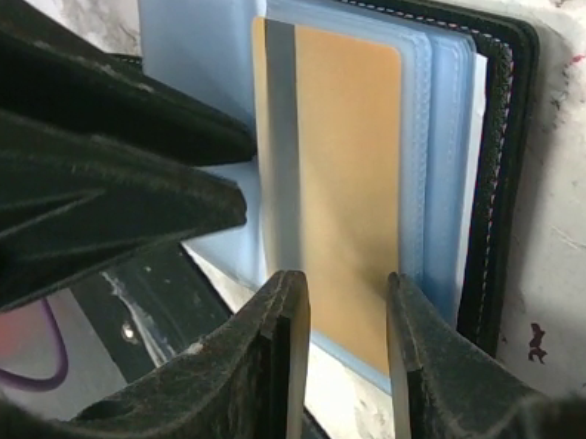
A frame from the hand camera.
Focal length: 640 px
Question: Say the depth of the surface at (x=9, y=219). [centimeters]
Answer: 17.1 cm

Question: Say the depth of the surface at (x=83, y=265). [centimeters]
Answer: 18.3 cm

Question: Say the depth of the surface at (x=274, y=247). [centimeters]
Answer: 19.1 cm

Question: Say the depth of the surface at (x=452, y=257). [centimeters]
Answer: 13.5 cm

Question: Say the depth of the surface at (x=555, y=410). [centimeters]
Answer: 3.2 cm

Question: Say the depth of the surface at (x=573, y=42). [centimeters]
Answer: 10.8 cm

